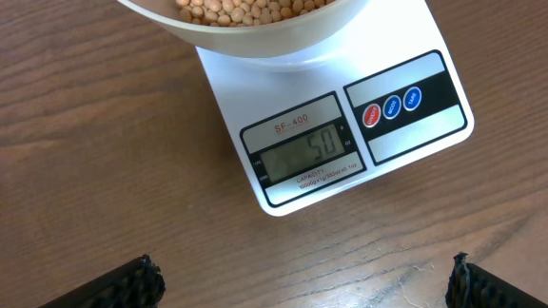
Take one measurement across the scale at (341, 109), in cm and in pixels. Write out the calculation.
Real size ≈ 15.0 cm
Edges: (231, 135), (447, 51)
Size in pixels = √((447 − 231)² + (135 − 51)²) = 232 px
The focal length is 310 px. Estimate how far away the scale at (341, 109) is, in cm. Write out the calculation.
Distance = focal length × real size ÷ size in pixels = 310 × 15.0 ÷ 232 = 20.0 cm
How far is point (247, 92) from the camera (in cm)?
19.8
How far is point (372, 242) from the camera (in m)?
0.211
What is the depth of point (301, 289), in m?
0.210
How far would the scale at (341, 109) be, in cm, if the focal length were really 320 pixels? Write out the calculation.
Distance = focal length × real size ÷ size in pixels = 320 × 15.0 ÷ 232 = 20.7 cm
